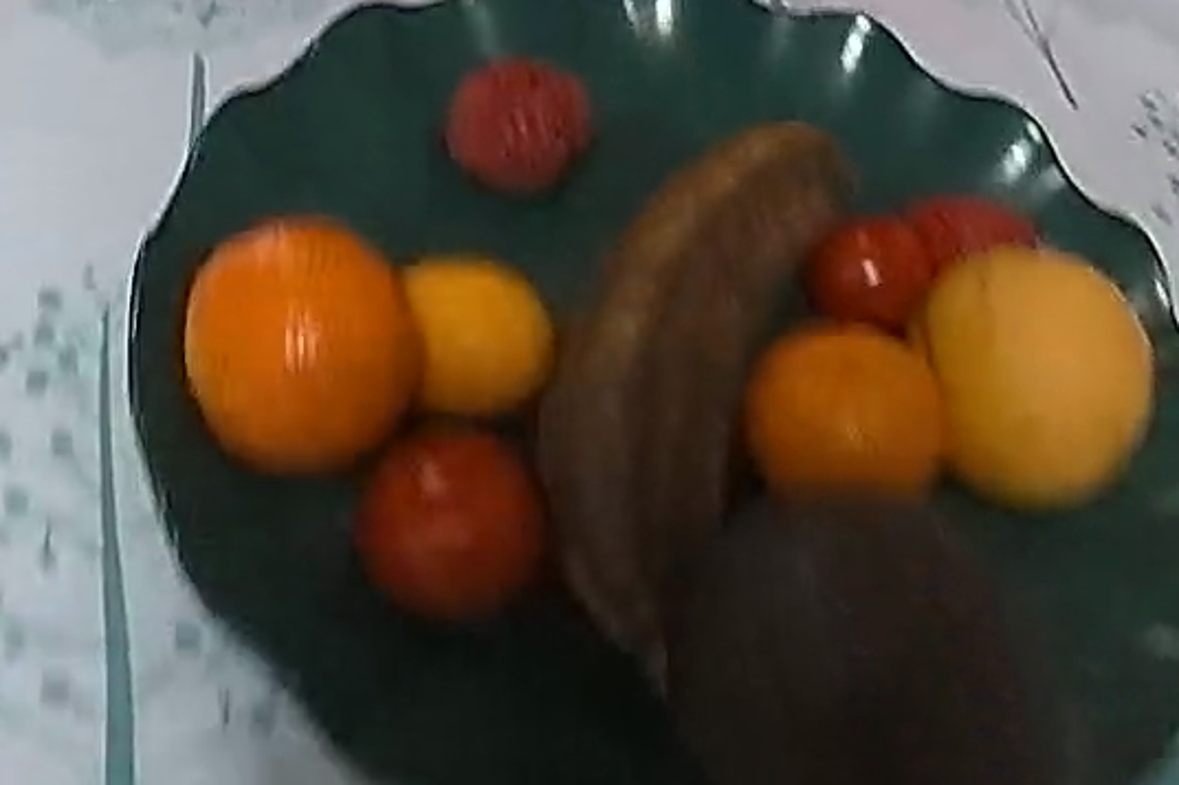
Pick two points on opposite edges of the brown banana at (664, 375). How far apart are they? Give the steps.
Physical size ≈ 3.5 cm
Opposite edges: (568, 338), (738, 405)
Size in the image = √((738 - 568)² + (405 - 338)²) = 183 px
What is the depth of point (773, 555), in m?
0.203
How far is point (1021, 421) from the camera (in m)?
0.248
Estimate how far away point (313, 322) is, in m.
0.236
